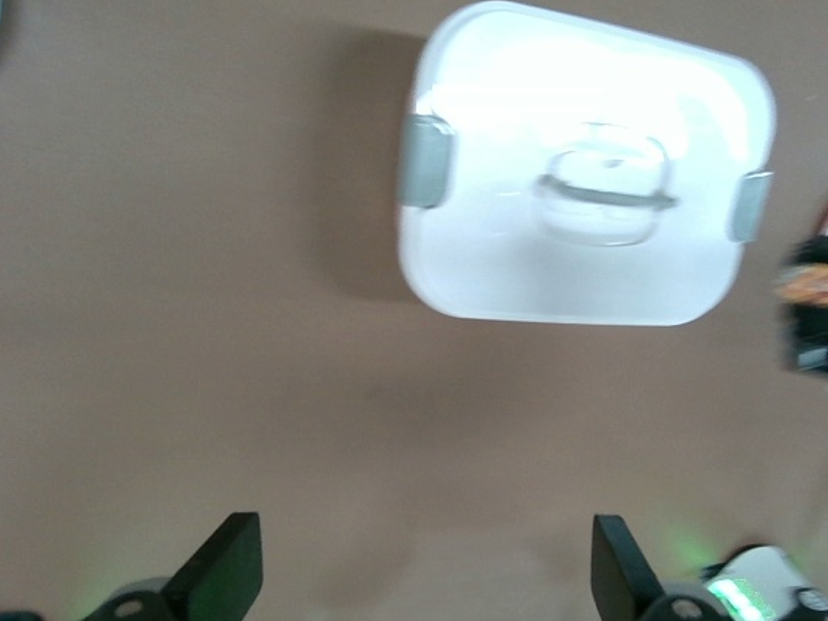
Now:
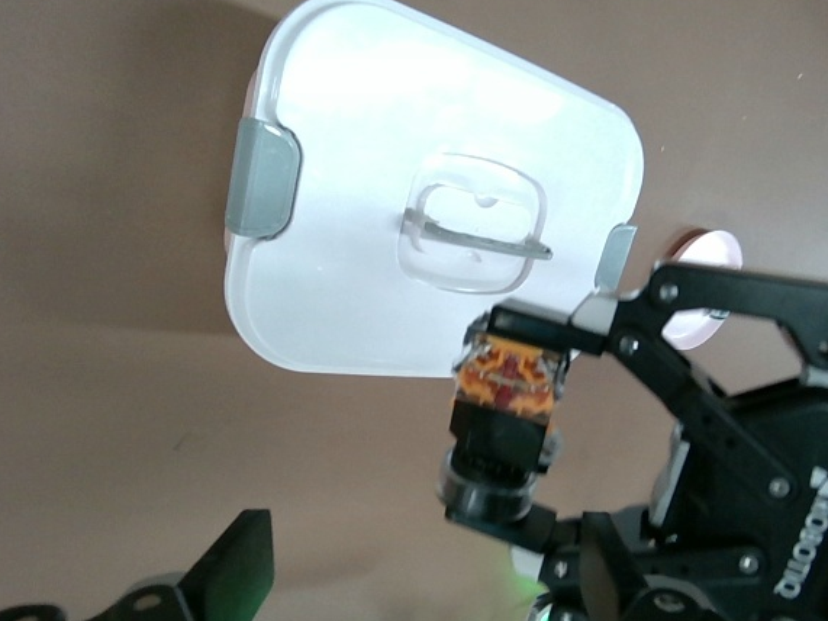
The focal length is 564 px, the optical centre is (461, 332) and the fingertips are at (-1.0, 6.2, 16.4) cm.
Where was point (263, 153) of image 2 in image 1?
[423, 140]
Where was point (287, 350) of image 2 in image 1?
[452, 298]
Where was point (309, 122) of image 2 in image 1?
[461, 114]
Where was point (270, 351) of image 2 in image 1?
[440, 301]
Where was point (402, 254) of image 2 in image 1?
[539, 215]
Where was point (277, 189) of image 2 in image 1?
[438, 167]
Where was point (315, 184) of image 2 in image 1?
[467, 162]
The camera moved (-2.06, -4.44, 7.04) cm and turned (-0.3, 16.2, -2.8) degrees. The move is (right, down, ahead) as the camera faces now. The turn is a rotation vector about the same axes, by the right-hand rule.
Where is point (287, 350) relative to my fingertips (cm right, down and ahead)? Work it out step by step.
Match in image 1: (452, 298)
Lens distortion: small
With the camera's turn undone = (452, 298) rotated by (0.3, -16.2, 2.8) degrees = (289, 289)
Shift in y = 289 − 350 = -61 px
Pixels from centre = 289 − 332 = -43 px
Depth = (focal length × move down − pixels from centre × move ahead) ÷ shift = (564 × (-4.44) − (-43) × 7.04) ÷ (-61) = (-2504.16 − (-302.72)) ÷ (-61) = -2201.44 ÷ (-61) = 36.1 cm
Right of the camera = (x − centre x) × depth ÷ focal length = (287 − 461) × 36.1 ÷ 564 = -11.1 cm
Down from the camera = (y − centre y) × depth ÷ focal length = (350 − 332) × 36.1 ÷ 564 = 1.2 cm
Offset = (right, down, depth) − fingertips = (-11.1, 1.2, 36.1) − (-1.0, 6.2, 16.4) = (-10.1, -5.0, 19.7) cm
Would closing now pinch that exact spot? no
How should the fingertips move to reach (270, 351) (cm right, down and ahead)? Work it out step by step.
Match in image 1: (440, 301)
Lens distortion: small
With the camera's turn undone = (440, 301) rotated by (0.3, -16.2, 2.8) degrees = (276, 291)
Shift in y = 291 − 351 = -60 px
Pixels from centre = 291 − 332 = -41 px
Depth = (focal length × move down − pixels from centre × move ahead) ÷ shift = (564 × (-4.44) − (-41) × 7.04) ÷ (-60) = (-2504.16 − (-288.64)) ÷ (-60) = -2215.52 ÷ (-60) = 36.9 cm
Right of the camera = (x − centre x) × depth ÷ focal length = (270 − 461) × 36.9 ÷ 564 = -12.5 cm
Down from the camera = (y − centre y) × depth ÷ focal length = (351 − 332) × 36.9 ÷ 564 = 1.2 cm
Offset = (right, down, depth) − fingertips = (-12.5, 1.2, 36.9) − (-1.0, 6.2, 16.4) = (-11.5, -5.0, 20.5) cm
Would closing now pinch that exact spot? no
